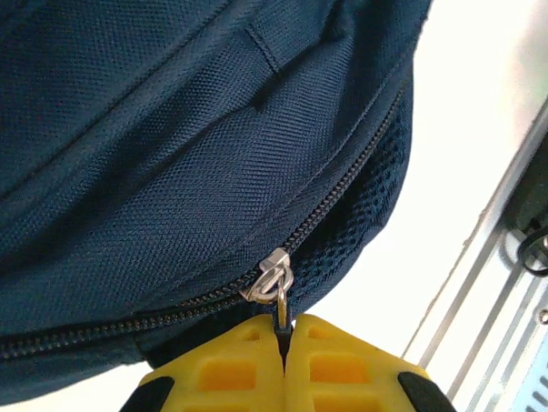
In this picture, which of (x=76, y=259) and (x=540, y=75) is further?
(x=540, y=75)

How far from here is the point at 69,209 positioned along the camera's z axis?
0.232 feet

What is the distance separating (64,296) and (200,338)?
0.03 meters

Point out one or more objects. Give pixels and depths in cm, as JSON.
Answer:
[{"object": "slider", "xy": [272, 279], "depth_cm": 8.5}]

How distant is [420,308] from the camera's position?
204 mm

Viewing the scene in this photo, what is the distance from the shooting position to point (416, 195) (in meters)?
0.20

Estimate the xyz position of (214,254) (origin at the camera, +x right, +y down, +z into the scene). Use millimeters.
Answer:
(-13, 10, 77)

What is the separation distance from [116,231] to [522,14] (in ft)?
0.91

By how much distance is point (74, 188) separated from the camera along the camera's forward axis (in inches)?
2.75

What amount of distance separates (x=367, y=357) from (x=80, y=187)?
6.5 cm

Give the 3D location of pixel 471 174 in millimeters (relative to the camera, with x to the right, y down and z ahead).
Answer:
(120, -19, 214)

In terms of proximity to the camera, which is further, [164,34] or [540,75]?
[540,75]

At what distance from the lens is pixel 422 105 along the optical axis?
201 mm

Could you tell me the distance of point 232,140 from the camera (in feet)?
0.25

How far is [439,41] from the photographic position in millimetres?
204

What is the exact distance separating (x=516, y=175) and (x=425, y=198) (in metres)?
0.07

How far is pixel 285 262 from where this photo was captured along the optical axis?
8.6 centimetres

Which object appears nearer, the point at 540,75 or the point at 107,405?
the point at 107,405
